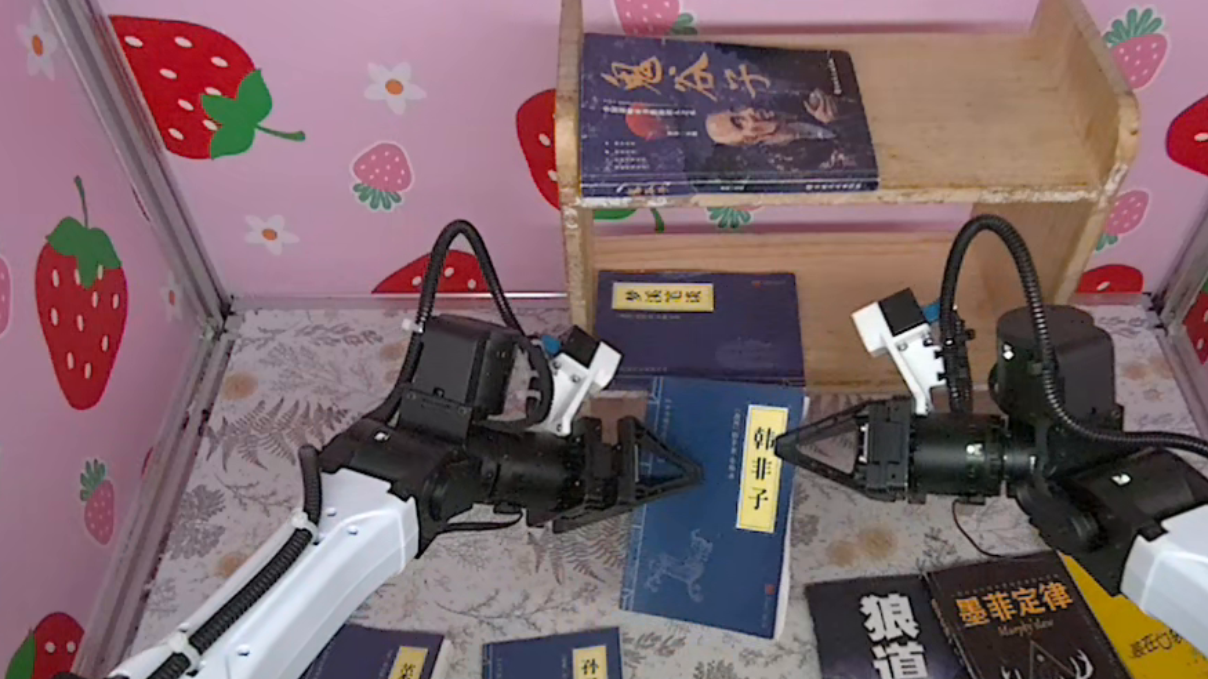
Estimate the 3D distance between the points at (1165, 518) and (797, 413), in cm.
25.8
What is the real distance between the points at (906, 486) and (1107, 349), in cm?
14.6
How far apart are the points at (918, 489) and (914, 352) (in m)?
0.098
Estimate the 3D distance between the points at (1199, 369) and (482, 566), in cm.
90.1
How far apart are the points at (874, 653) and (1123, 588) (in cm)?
37.5
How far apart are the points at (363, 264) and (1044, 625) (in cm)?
87.1
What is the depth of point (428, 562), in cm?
101.8
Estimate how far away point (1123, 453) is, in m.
0.634
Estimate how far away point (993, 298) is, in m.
0.940
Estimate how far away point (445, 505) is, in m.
0.616
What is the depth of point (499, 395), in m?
0.690
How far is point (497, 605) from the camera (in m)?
0.984
